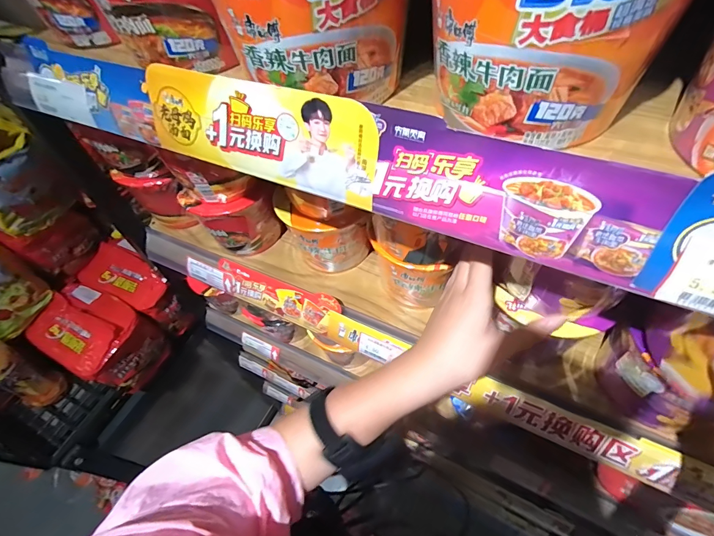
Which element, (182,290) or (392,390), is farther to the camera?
(182,290)

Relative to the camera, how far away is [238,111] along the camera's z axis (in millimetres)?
273

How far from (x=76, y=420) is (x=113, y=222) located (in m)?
0.389

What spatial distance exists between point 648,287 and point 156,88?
364mm

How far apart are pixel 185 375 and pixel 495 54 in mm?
905

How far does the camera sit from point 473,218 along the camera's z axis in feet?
0.755

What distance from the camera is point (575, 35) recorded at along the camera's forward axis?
0.554ft

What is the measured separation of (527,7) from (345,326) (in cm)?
38.2

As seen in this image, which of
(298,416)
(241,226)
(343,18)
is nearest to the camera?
(343,18)

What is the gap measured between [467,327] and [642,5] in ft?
0.716

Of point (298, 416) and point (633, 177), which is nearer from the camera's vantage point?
point (633, 177)

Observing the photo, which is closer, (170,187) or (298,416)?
(298,416)

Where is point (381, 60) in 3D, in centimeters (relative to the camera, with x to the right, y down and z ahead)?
(1.6, -13.6, 24.4)

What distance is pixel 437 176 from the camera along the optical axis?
0.229 metres

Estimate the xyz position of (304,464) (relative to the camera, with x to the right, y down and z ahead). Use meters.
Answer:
(-0.047, 0.175, 0.332)

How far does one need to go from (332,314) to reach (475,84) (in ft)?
1.096

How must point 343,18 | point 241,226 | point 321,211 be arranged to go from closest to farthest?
1. point 343,18
2. point 321,211
3. point 241,226

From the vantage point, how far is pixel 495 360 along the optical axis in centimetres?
29.4

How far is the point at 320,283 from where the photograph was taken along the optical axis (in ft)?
1.671

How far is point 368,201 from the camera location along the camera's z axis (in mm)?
258

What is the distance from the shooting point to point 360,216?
1.455 feet

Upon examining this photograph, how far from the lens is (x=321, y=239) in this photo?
0.461m

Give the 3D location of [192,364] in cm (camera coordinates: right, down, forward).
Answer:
(-39.2, 23.0, 88.1)
